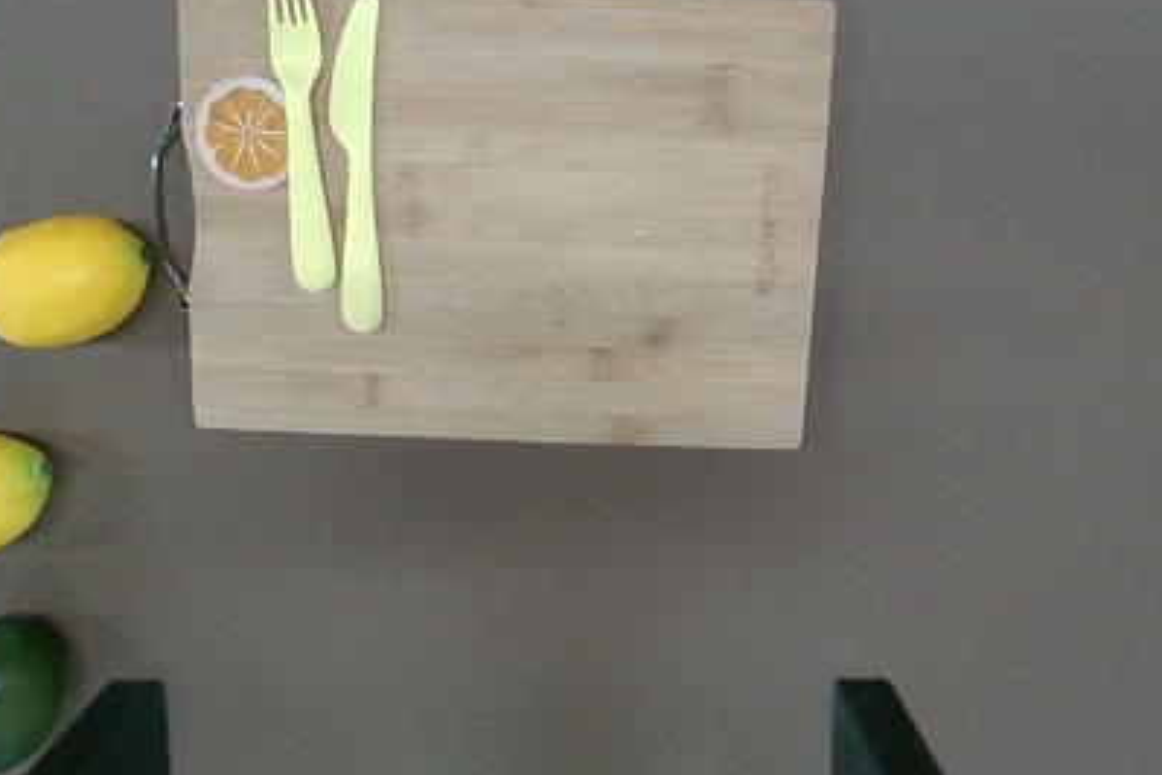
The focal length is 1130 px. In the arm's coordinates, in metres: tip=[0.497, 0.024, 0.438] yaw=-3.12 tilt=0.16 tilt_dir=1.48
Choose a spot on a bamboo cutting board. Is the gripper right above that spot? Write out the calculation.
Bamboo cutting board: pixel (601, 155)
Where the gripper would land: (567, 194)
Offset right in the picture ~ 0.018 m
Offset up in the picture ~ 0.019 m
Picture right, in the arm's axes = (cos(yaw), sin(yaw)) = (cos(-3.12), sin(-3.12)) = (-1.000, -0.022)
Picture up, in the arm's axes = (-sin(yaw), cos(yaw)) = (0.022, -1.000)
Move = offset right * picture right + offset up * picture up = 0.018 * (-1.000, -0.022) + 0.019 * (0.022, -1.000) = (-0.018, -0.019) m
Goal = tip + move = (0.497, 0.024) + (-0.018, -0.019) = (0.479, 0.005) m
Distance to move = sqrt((-0.018)**2 + (-0.019)**2) = 0.026 m
Lined up (within 0.02 m)? 0.026 >= 0.02, so no
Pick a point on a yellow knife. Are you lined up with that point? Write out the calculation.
Yellow knife: pixel (353, 74)
Where the gripper would land: (567, 194)
Offset right in the picture ~ -0.106 m
Offset up in the picture ~ 0.063 m
Picture right, in the arm's axes = (cos(yaw), sin(yaw)) = (cos(-3.12), sin(-3.12)) = (-1.000, -0.022)
Picture up, in the arm's axes = (-sin(yaw), cos(yaw)) = (0.022, -1.000)
Move = offset right * picture right + offset up * picture up = -0.106 * (-1.000, -0.022) + 0.063 * (0.022, -1.000) = (0.107, -0.061) m
Goal = tip + move = (0.497, 0.024) + (0.107, -0.061) = (0.604, -0.037) m
Distance to move = sqrt(0.107**2 + (-0.061)**2) = 0.123 m
Lined up (within 0.02 m)? 0.123 >= 0.02, so no
